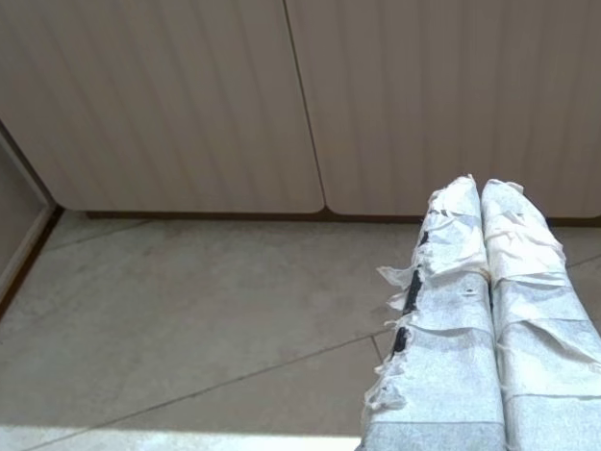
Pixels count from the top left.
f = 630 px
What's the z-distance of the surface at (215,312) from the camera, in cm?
Roughly 94.7 cm.
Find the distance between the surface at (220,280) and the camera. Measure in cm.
Estimated at 98.6 cm.
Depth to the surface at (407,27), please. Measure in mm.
706 mm.
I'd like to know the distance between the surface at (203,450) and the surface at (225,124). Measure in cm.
The distance is about 41.7 cm.
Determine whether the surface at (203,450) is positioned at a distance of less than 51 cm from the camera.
no
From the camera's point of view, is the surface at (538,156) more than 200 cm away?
no
